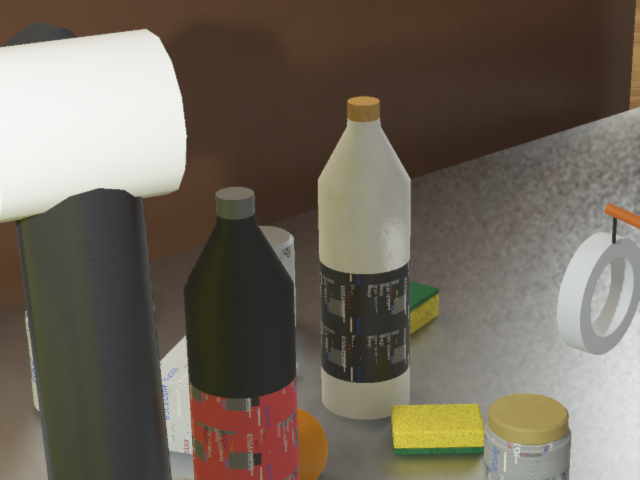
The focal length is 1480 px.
the depth at the bottle seen at column 241, row 351 (m)? Answer: 1.15
Which of the jar seen at column 527, row 439 and the surface at column 95, row 450 is at the front, depth-wise? Answer: surface at column 95, row 450
Need depth of the sponge seen at column 437, row 429 from the camera. (in m) Answer: 1.38
